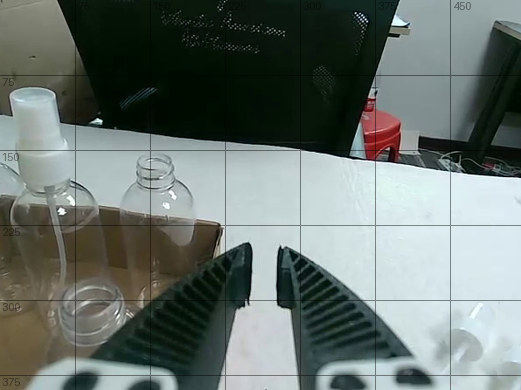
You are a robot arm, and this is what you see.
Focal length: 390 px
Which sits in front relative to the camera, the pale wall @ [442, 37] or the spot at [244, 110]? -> spot at [244, 110]
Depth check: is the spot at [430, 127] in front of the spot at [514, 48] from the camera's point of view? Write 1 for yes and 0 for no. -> 0
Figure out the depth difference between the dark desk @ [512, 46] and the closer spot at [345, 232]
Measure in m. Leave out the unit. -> 1.63
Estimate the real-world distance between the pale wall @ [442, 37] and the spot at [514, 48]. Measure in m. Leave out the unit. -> 0.37
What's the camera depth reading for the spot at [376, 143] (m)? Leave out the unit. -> 1.83
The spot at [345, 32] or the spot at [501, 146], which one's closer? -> spot at [345, 32]
